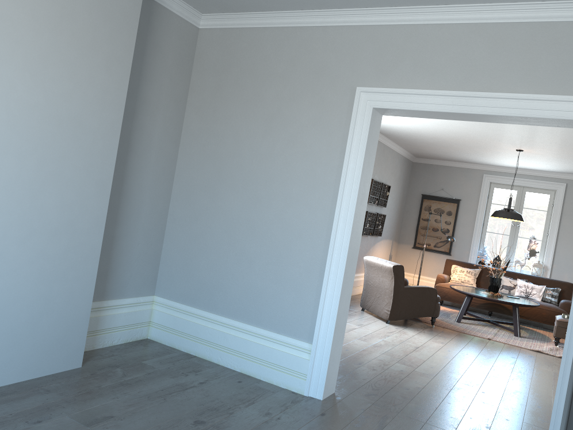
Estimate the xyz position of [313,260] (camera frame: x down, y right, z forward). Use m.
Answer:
(0.33, 0.20, 3.68)

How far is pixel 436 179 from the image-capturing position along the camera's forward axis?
10.4 metres

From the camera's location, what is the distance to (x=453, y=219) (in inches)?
401

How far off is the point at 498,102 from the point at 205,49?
7.86 ft

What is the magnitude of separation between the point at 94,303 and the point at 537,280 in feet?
25.4

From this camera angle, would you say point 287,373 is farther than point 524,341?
No

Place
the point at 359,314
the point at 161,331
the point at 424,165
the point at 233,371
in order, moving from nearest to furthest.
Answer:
the point at 233,371 → the point at 161,331 → the point at 359,314 → the point at 424,165

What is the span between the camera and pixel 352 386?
3966 mm

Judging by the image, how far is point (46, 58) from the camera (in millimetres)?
2857

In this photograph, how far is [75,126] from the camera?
122 inches

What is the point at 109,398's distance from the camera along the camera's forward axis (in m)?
3.02

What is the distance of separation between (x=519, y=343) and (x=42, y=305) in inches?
236

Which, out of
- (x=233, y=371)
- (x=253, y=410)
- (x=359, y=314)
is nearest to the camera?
(x=253, y=410)

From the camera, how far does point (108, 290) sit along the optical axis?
3.90 m

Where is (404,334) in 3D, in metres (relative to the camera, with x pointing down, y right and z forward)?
(1.45, 1.43, 6.21)

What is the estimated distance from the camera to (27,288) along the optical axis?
2.98 m

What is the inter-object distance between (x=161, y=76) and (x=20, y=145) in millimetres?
1495

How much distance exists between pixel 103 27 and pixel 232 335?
2.33 m

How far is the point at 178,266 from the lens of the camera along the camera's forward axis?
4256 millimetres

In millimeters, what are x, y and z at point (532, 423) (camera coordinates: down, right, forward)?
(1562, 1839, 3813)

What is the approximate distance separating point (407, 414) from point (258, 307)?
130 cm

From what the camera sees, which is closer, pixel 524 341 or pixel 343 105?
pixel 343 105
